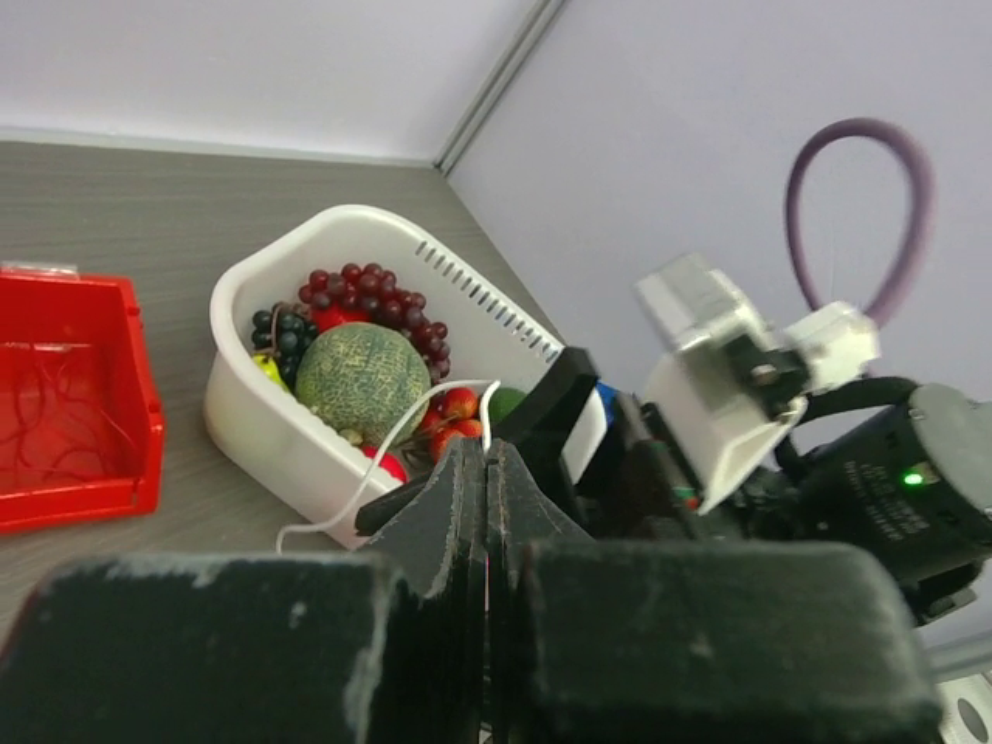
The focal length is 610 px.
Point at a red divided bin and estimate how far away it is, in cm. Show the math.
Pixel: (81, 409)
Endpoints: (82, 276), (82, 520)
Size in the image = 520 - 276 = 244 px
Actual size ≈ 18.0 cm
Distance from the camera = focal length · actual size / size in the image = 610 · 18.0 / 244 = 45.0 cm
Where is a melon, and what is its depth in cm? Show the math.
Pixel: (363, 375)
Endpoints: (316, 338), (402, 414)
Size in the image = √((402 - 316)² + (414 - 338)²) = 115 px
Actual size ≈ 10.1 cm
Distance from the camera = focal length · actual size / size in the image = 610 · 10.1 / 115 = 53.6 cm
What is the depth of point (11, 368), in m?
0.46
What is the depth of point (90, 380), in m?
0.49
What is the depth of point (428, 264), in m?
0.62
